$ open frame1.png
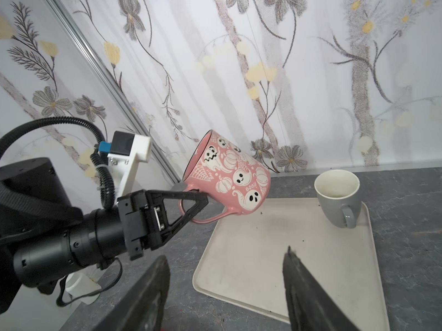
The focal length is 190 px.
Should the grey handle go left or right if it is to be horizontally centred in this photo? left
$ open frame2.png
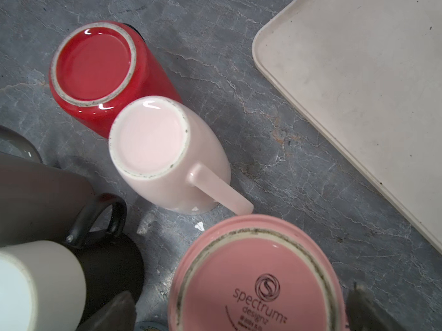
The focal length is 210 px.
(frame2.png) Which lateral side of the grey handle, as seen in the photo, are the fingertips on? right
